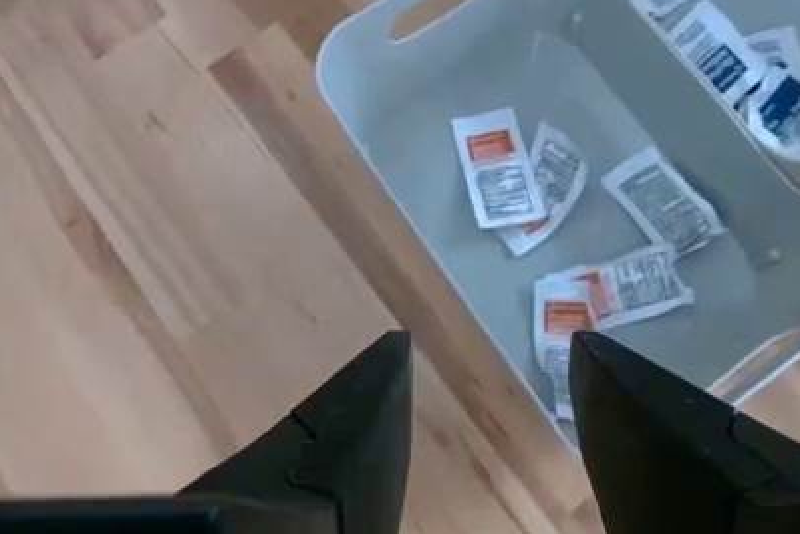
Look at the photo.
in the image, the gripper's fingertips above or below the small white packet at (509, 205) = below
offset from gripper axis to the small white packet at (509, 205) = right 22 millimeters, down 33 millimeters
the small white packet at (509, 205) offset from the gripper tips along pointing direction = 193 millimeters
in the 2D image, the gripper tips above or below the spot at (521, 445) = above
